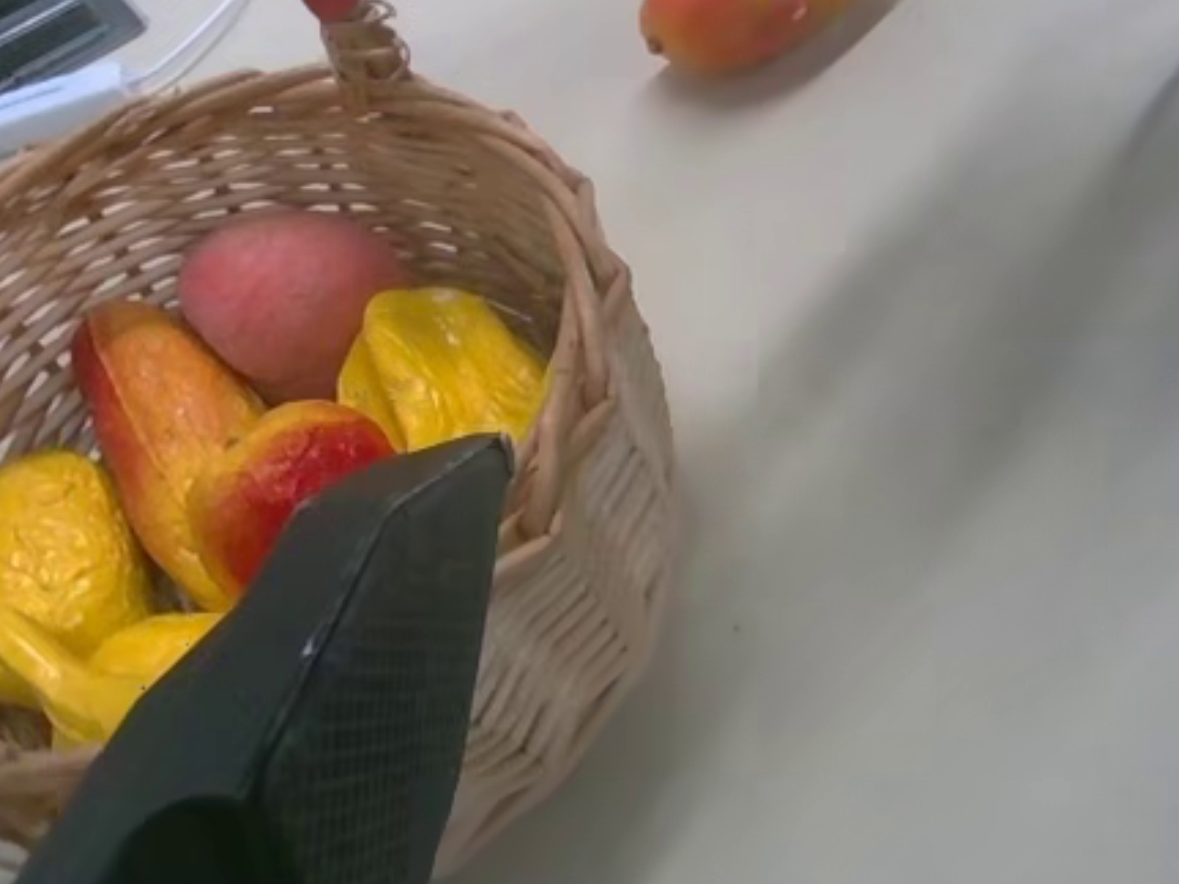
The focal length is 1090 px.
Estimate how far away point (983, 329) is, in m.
0.33
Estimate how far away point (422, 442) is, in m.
0.25
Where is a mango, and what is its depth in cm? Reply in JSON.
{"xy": [305, 444], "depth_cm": 24.5}
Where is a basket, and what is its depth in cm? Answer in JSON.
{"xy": [91, 220], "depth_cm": 28.9}
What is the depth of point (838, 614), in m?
0.28
